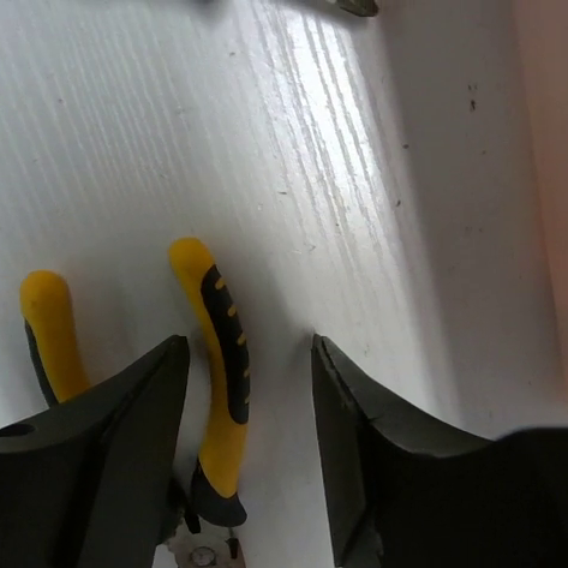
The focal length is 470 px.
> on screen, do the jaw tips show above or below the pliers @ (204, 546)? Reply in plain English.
In the picture, the jaw tips are above the pliers @ (204, 546).
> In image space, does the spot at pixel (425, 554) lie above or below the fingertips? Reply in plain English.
The spot at pixel (425, 554) appears below the fingertips in the 2D image.
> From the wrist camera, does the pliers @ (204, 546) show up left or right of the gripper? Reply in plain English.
Easy: left.
